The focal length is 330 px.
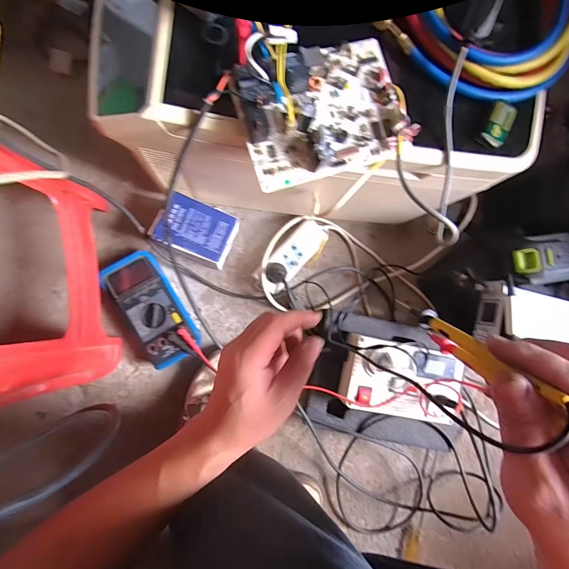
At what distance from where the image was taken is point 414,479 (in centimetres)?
63.6

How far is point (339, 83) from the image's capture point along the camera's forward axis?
335mm

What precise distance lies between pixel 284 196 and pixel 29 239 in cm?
45.0

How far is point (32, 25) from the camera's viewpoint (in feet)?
1.856

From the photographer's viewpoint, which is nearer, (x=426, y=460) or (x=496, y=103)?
(x=496, y=103)

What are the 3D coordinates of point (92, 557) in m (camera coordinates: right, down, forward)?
(-0.148, 0.210, 0.252)

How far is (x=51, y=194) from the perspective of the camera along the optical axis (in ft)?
1.428

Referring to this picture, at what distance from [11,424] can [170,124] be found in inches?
22.05

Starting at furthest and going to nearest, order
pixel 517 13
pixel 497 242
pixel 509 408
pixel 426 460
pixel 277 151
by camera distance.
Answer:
pixel 426 460, pixel 497 242, pixel 517 13, pixel 277 151, pixel 509 408

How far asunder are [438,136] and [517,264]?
27.8cm

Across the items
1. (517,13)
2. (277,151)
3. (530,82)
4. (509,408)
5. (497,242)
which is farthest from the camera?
(497,242)

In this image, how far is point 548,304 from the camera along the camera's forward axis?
23.19 inches

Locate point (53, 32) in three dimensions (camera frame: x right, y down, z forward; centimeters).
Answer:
(-41.2, -45.1, 58.5)

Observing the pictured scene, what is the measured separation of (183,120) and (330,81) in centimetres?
15.5

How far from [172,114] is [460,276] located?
1.619 ft

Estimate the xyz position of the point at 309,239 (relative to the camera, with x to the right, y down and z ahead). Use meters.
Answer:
(0.046, -0.083, 0.610)

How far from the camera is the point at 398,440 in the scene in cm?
58.2

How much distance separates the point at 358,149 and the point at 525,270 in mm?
356

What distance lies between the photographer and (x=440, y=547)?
2.065ft

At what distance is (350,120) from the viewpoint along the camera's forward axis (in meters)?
0.339

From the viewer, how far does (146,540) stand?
0.897ft
